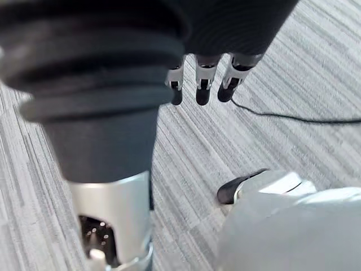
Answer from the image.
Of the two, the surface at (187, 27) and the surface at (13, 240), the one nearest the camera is the surface at (187, 27).
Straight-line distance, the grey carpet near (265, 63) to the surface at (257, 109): one hundred ninety-one millimetres.
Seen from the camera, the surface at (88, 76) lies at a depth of sixty-one millimetres.
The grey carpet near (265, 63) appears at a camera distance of six hundred twenty-eight millimetres.
